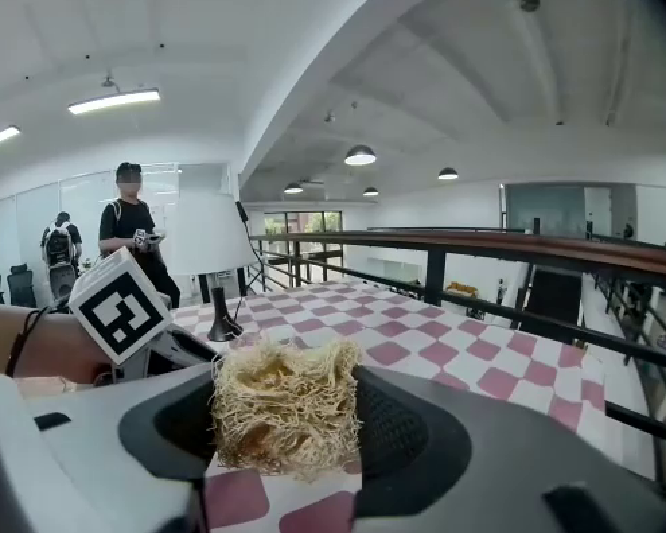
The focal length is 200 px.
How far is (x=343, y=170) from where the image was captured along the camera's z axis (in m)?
5.94

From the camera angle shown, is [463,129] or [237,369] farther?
[463,129]

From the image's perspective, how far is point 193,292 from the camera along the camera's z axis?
10.065 ft

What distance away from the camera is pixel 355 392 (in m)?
0.08

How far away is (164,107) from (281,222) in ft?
13.44

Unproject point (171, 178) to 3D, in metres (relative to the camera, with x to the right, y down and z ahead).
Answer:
(-2.646, -1.530, 2.589)

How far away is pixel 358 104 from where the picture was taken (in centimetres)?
320.7

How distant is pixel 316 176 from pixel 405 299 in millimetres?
5738

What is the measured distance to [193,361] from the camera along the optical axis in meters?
0.16

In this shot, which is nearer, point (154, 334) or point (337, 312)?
point (154, 334)

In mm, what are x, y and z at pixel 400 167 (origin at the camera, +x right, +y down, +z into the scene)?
(2288, -3216, 6354)

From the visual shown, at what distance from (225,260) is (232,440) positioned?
0.38 meters

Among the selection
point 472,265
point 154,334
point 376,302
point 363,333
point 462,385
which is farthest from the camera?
point 472,265

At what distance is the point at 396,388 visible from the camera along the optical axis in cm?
6.3

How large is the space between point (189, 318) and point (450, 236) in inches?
37.06

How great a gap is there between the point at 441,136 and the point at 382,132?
5.340ft

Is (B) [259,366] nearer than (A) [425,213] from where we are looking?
Yes

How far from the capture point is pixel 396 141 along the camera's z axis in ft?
16.14

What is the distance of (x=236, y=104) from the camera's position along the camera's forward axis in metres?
2.61

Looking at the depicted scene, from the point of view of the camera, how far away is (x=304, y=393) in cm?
6.9

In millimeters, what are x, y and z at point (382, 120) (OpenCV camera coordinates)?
(1175, -3107, 3884)

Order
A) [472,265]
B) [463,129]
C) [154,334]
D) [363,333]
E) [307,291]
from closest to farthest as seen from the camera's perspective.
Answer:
[154,334]
[363,333]
[307,291]
[463,129]
[472,265]

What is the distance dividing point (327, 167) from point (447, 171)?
128.94 inches
